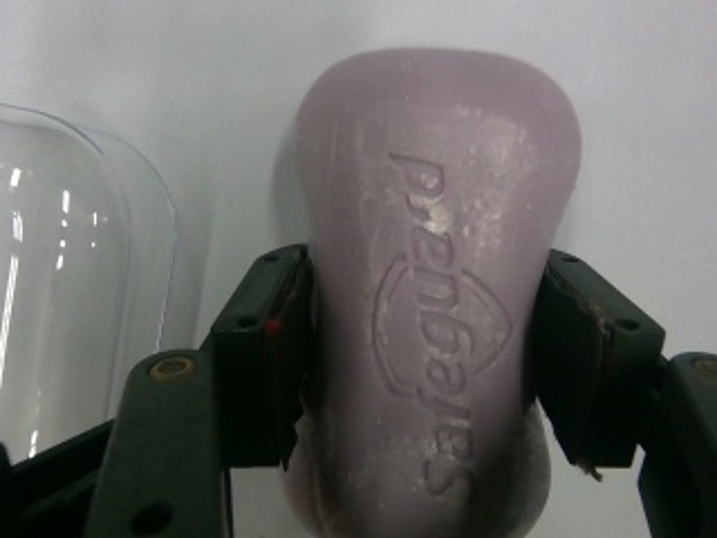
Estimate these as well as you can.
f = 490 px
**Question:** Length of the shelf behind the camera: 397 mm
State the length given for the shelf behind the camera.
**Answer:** 397 mm

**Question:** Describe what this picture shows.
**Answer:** A dark two-fingered gripper holds a pale purple bar of Safeguard soap above a white surface, with a clear plastic object partly visible at the left.

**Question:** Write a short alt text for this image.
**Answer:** Robot gripper grasping a pale purple Safeguard soap bar.

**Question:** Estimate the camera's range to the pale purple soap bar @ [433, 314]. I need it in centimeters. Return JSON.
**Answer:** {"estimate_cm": 7.5}

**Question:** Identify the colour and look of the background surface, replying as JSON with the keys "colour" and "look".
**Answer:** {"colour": "white", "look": "plain and smooth"}

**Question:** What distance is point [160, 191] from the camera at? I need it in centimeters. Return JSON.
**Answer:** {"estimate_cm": 11.2}

